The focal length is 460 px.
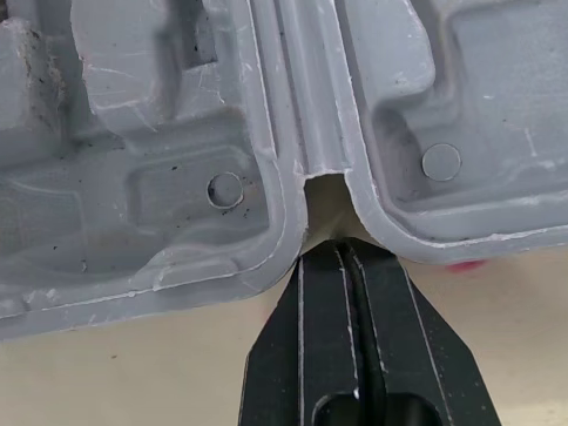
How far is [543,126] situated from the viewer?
9.3cm

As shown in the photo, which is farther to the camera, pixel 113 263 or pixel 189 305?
pixel 113 263

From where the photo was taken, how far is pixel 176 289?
0.282 ft

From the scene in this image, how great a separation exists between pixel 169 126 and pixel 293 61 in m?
0.03

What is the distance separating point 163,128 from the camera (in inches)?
3.92

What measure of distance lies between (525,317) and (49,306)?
10.3 centimetres

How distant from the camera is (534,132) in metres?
0.09

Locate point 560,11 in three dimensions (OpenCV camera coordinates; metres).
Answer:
(0.058, -0.042, 0.095)

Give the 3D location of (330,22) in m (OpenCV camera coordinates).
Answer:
(0.009, -0.036, 0.089)

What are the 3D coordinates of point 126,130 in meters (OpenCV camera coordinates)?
(-0.034, -0.017, 0.100)

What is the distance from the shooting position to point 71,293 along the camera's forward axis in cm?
8.8

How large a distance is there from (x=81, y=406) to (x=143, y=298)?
0.06m

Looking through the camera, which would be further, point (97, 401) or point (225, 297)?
point (97, 401)

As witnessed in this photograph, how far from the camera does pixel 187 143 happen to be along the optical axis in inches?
4.09

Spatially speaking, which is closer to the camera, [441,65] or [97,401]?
[441,65]

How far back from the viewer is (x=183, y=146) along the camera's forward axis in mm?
105

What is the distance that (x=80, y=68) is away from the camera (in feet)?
0.35

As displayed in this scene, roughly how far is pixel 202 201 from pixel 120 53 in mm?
35

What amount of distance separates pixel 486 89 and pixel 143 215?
80mm

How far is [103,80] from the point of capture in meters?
0.10

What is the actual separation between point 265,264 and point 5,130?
6.4cm
